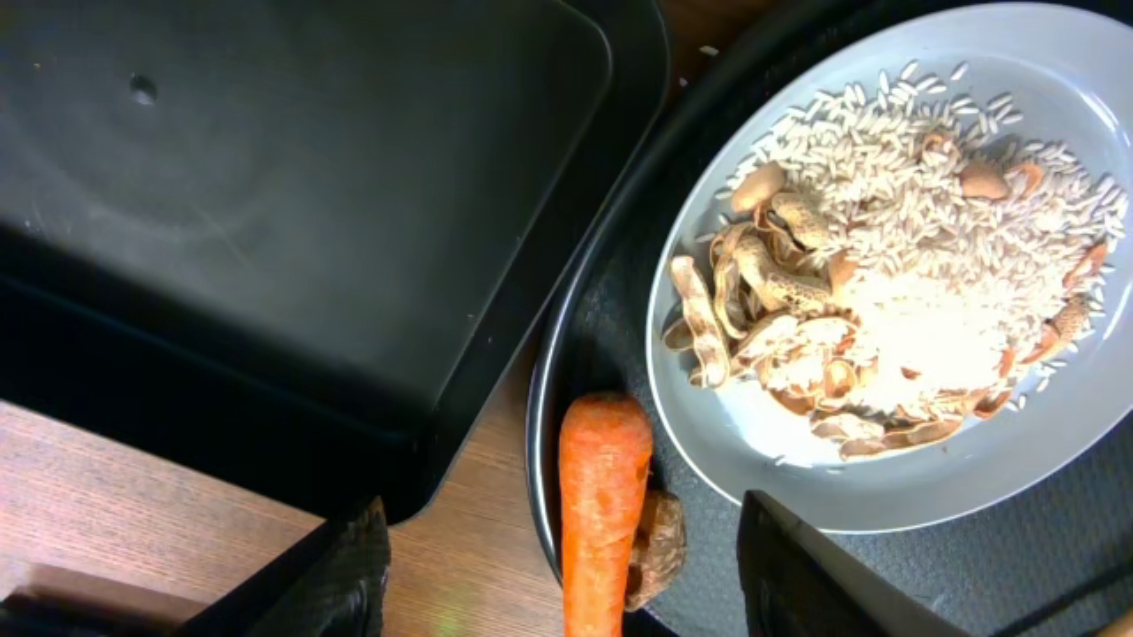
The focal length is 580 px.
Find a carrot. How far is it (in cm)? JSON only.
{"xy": [608, 434], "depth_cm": 19.4}
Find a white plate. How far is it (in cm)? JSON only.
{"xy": [1048, 52], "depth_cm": 16.7}
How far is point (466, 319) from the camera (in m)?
0.210
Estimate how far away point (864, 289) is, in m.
0.185
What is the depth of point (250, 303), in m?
0.204
